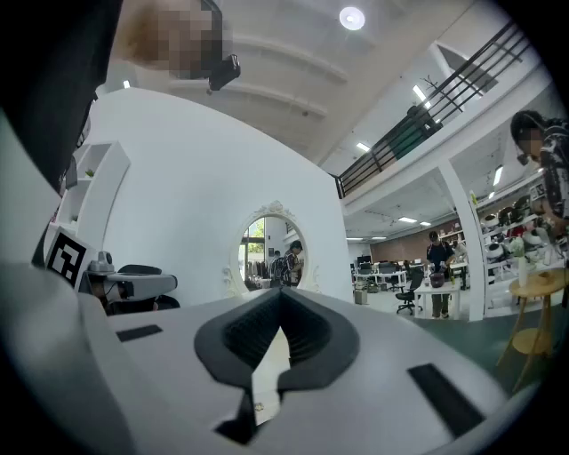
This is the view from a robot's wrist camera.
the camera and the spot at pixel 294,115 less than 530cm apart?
yes

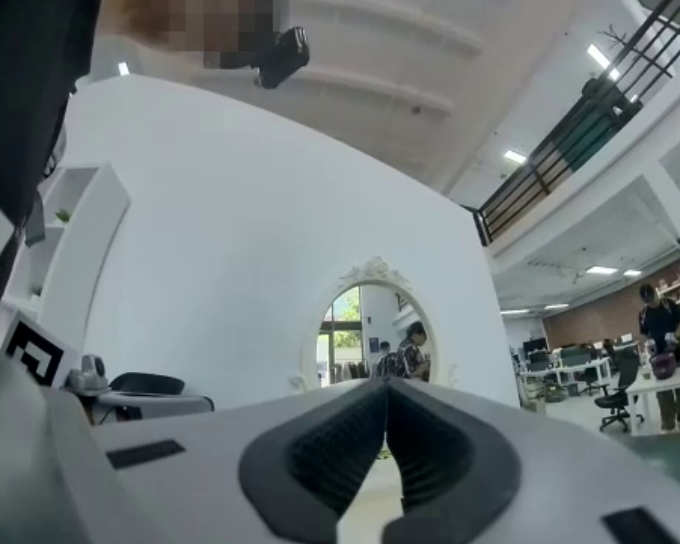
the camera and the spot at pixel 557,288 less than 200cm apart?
no

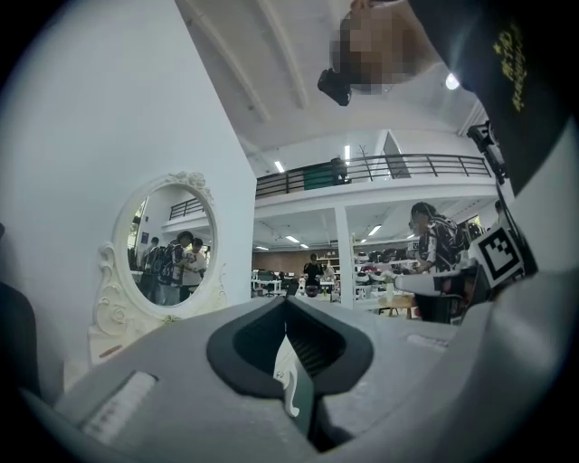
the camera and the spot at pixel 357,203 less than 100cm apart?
no

